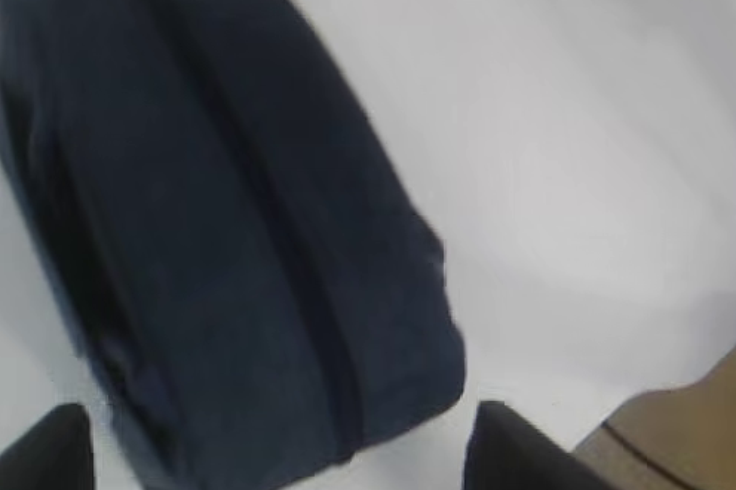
What is the projected distance from the fingertips to the bag @ (321,367) along the approach direction? Answer in a sentence.
Along the tool axis, the bag @ (321,367) sits beyond the tool tip by 11.5 centimetres.
Need the left-right offset of the bag @ (321,367) wrt the fingertips. Answer in a sentence.
Measured sideways from the fingers, the position of the bag @ (321,367) is 1.5 centimetres to the right.
